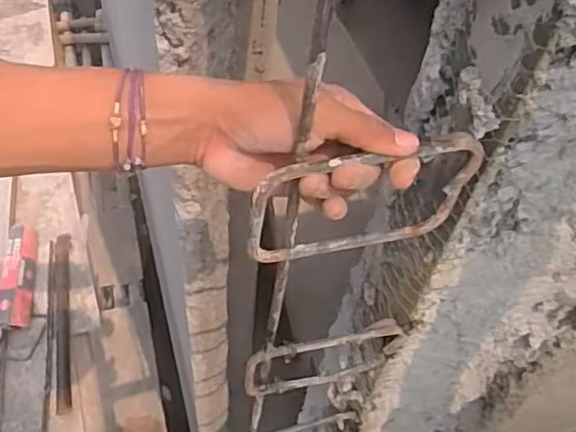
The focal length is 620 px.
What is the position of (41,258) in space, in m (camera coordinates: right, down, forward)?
(-0.635, 0.110, 1.564)

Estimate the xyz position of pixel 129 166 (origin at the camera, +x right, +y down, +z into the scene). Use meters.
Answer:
(-0.094, -0.030, 0.363)

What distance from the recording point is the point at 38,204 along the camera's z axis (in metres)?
1.72

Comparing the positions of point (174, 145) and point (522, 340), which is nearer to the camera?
point (174, 145)

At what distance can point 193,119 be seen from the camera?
14.04 inches

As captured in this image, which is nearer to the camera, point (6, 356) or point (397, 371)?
point (397, 371)

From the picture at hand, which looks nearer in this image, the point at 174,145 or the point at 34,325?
the point at 174,145

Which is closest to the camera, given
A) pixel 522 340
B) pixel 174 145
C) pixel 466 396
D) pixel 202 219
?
pixel 174 145

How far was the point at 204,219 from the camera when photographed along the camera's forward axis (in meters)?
0.89

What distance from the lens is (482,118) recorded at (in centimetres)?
38.3

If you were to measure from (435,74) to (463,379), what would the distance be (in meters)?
0.42

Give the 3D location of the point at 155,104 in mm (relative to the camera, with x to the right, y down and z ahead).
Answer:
(-76, -64, 351)

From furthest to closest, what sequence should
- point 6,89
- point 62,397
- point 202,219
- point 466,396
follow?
point 62,397
point 202,219
point 466,396
point 6,89

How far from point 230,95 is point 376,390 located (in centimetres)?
45.2

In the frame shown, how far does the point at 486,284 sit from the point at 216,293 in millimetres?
674

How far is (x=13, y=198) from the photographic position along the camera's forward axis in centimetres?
173.5

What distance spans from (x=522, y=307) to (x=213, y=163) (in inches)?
13.66

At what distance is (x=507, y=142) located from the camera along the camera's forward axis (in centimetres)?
38.9

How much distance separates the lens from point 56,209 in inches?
67.58

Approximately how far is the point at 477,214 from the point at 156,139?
9.28 inches

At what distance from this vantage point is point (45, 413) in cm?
133.2

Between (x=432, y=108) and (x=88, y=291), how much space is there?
1.27 meters

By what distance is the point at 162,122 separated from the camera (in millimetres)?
355
